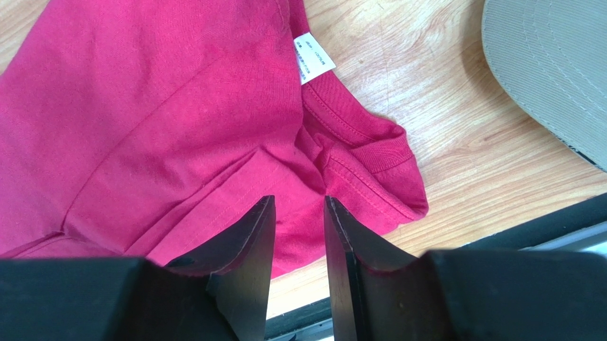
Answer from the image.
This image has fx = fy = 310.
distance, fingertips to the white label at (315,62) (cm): 8.5
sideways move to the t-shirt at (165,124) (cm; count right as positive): -8.8
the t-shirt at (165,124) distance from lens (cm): 20.2
